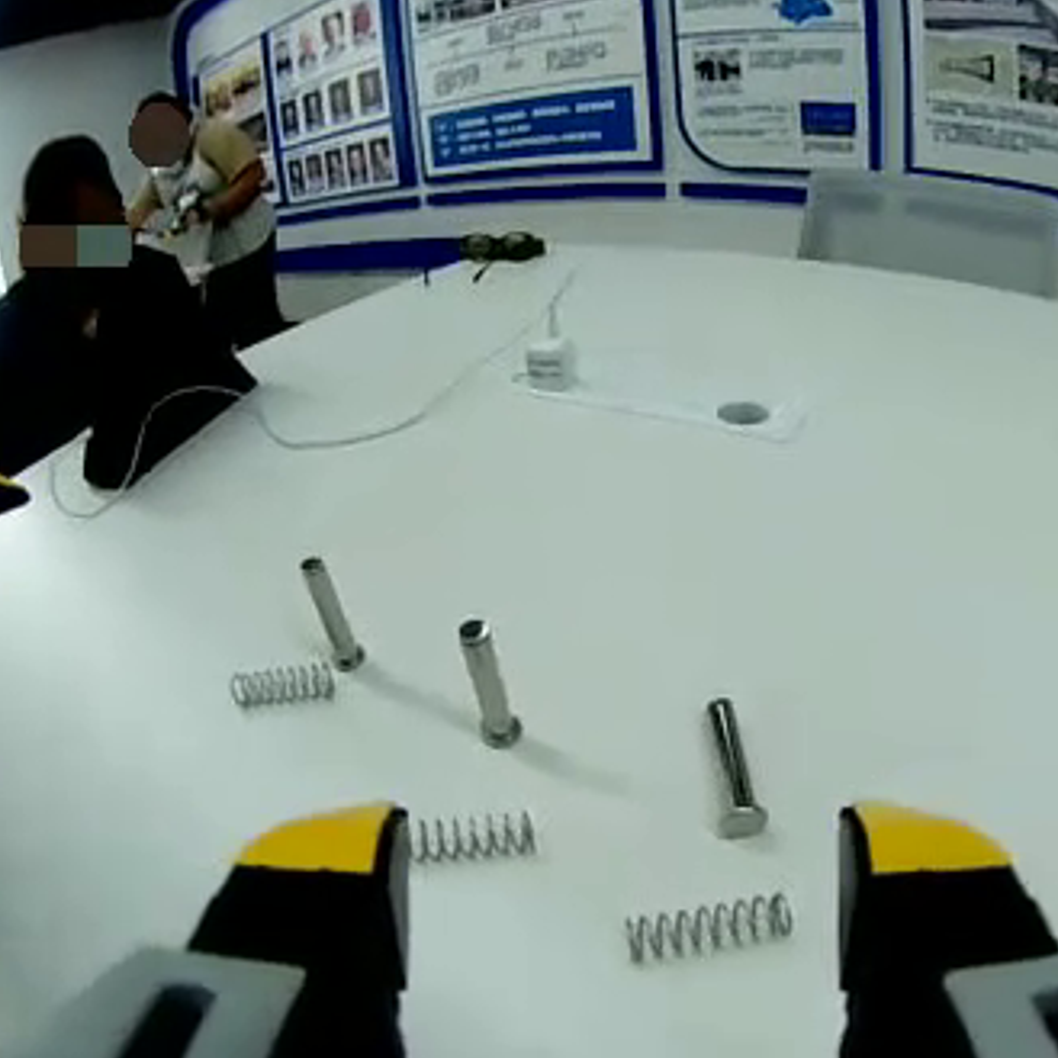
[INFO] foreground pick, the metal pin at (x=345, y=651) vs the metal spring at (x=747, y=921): The metal spring.
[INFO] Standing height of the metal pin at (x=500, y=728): 6 cm.
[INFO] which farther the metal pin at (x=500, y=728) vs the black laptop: The black laptop.
